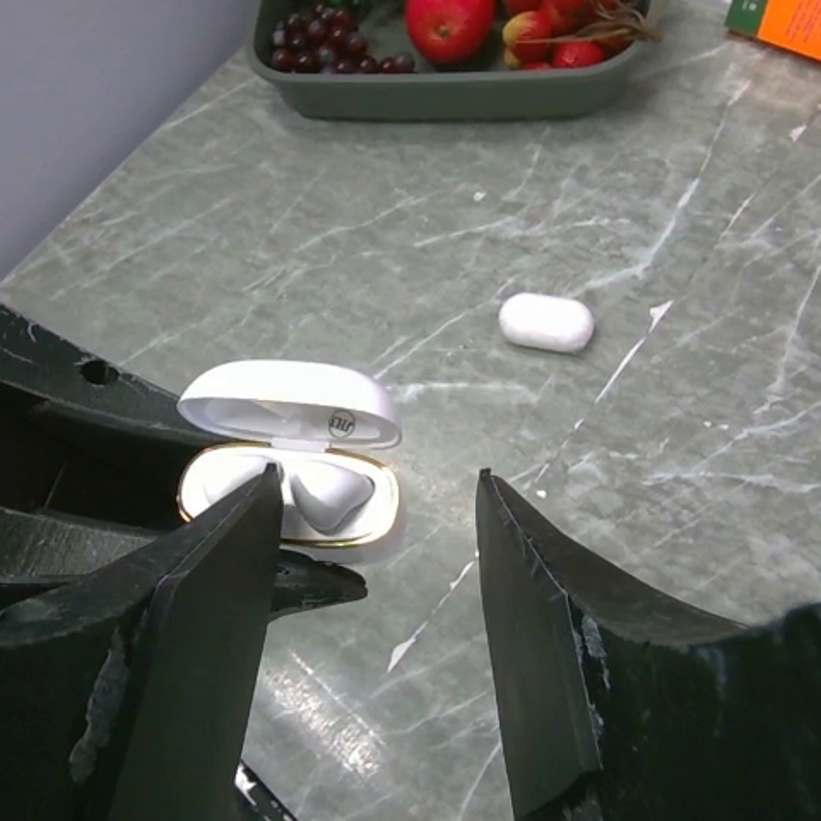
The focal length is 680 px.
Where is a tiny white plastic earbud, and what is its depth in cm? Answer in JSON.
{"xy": [327, 491], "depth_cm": 15.6}
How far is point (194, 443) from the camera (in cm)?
17.5
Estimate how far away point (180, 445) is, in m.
0.18
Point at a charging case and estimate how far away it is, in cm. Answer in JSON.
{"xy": [293, 414], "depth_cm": 15.9}
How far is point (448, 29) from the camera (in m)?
0.57
